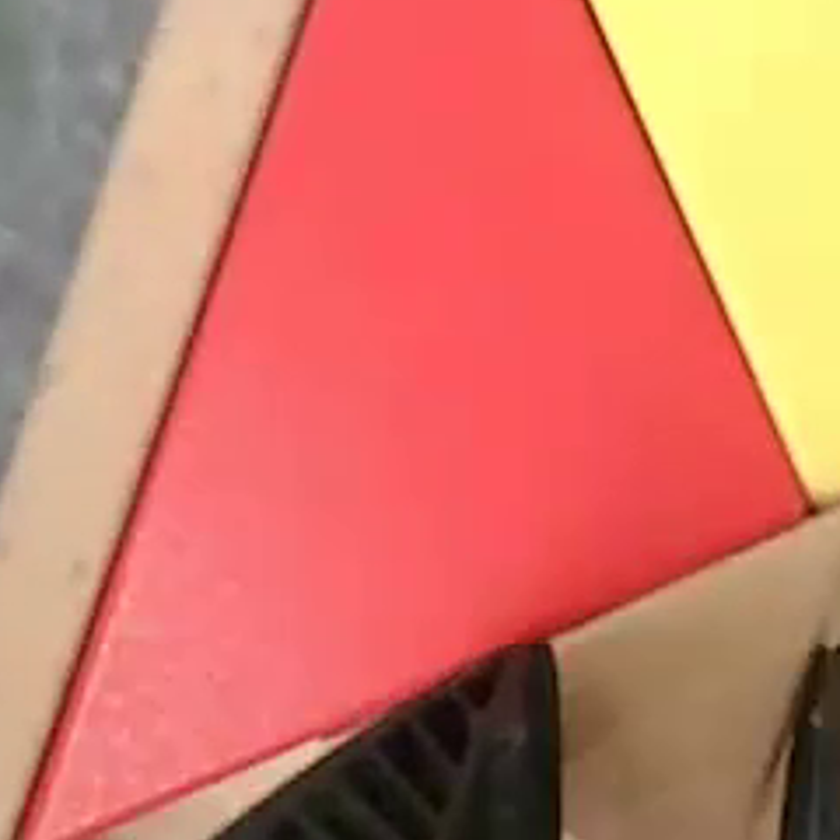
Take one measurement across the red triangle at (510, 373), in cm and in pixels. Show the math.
Actual size ≈ 4.7 cm
Edges: (222, 273), (787, 469)
Apparent size = √((787 − 222)² + (469 − 273)²) = 598 px
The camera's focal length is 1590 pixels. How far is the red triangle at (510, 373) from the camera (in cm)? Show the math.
Distance from the camera = focal length × actual size / apparent size = 1590 × 4.7 / 598 = 12.5 cm
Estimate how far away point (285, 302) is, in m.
0.126
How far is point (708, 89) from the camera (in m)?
0.123
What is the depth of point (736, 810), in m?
0.131
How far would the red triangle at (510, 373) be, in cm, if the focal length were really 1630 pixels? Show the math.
Distance from the camera = focal length × actual size / apparent size = 1630 × 4.7 / 598 = 12.8 cm
